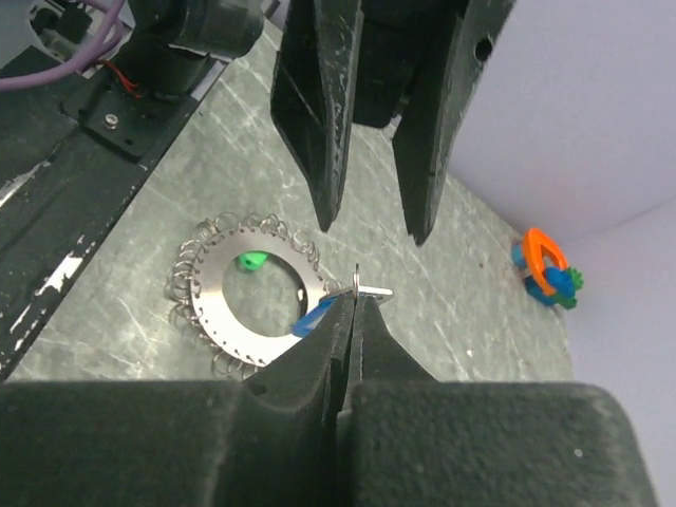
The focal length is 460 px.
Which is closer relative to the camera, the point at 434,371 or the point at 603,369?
the point at 434,371

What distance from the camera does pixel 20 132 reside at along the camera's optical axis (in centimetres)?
36.1

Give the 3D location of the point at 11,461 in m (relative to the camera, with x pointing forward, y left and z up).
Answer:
(0.032, 0.022, -0.014)

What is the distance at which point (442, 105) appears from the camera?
0.176m

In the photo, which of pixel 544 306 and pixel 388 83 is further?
pixel 544 306

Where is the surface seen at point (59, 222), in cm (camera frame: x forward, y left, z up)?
(35.2, 20.4, 2.3)

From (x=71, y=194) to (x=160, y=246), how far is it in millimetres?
74

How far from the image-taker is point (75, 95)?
0.398 metres

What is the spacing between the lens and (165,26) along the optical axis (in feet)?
1.200

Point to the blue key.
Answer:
(316, 314)

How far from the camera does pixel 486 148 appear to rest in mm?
780

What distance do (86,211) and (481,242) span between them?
57.6 cm

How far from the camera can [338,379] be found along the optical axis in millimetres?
86

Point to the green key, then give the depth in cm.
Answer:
(252, 259), 43.9 cm

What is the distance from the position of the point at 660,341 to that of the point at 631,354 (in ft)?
0.156

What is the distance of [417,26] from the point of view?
0.633 ft

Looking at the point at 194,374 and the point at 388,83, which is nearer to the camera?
the point at 388,83

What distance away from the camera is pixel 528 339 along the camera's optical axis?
71.0 centimetres

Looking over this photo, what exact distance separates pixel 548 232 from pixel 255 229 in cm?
67.6
